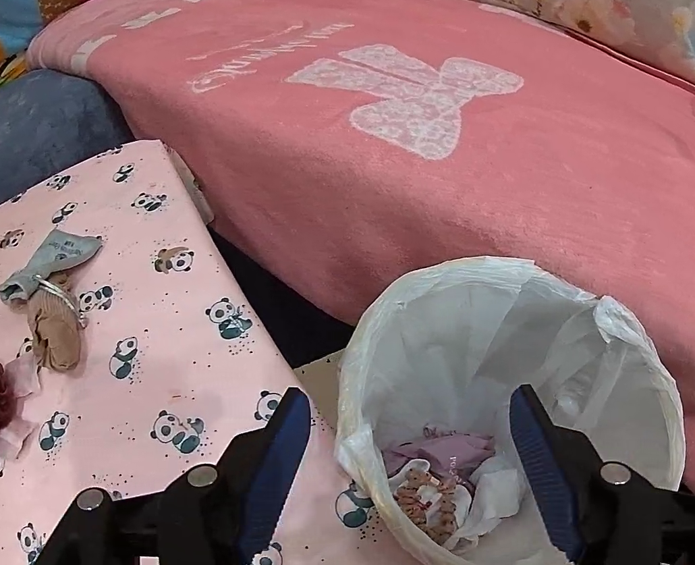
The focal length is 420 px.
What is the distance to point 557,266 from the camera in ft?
0.96

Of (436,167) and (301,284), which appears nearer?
(436,167)

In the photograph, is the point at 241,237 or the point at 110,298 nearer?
the point at 110,298

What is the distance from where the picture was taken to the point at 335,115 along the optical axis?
1.226ft

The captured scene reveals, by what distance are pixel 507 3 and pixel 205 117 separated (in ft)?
2.34

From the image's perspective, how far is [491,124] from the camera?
0.39 meters

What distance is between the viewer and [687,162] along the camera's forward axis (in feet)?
1.26

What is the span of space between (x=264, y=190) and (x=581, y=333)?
341mm

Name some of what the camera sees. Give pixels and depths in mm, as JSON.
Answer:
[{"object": "panda-print table", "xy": [146, 358], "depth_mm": 264}, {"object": "lined bin", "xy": [639, 439], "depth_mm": 246}, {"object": "tan stocking", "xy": [55, 341], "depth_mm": 229}]

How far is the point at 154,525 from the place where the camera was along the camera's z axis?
0.07 metres

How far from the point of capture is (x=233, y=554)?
0.07 m

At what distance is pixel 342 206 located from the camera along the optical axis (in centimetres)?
38.1

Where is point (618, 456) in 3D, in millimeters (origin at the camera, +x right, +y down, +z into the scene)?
(217, 145, 266)

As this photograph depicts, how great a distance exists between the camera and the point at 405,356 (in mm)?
357

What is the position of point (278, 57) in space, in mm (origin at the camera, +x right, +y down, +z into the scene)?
(-96, -282, 468)

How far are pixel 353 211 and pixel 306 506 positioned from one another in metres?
0.25

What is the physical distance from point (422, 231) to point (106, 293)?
0.881 ft

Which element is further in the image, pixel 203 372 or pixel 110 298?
pixel 110 298
